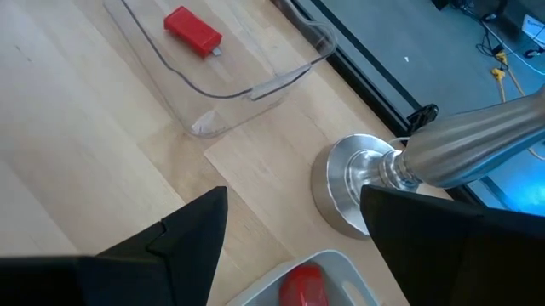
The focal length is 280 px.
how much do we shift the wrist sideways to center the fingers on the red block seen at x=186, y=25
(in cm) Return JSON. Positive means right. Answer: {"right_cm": -11.4}
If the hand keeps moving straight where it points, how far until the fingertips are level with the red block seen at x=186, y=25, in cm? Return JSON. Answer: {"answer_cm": 27.0}
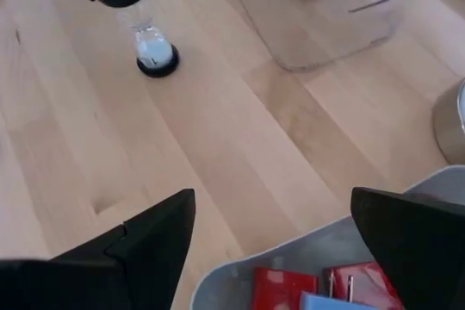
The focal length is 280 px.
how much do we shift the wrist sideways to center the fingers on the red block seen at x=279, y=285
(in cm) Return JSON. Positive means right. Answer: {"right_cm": 0.9}
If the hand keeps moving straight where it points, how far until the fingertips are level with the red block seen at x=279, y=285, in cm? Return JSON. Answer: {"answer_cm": 5.2}
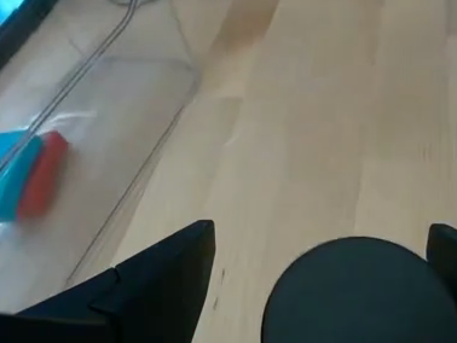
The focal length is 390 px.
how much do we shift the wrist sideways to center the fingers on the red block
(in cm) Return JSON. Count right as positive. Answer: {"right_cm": -17.9}
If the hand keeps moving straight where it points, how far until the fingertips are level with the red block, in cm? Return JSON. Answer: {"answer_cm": 14.4}
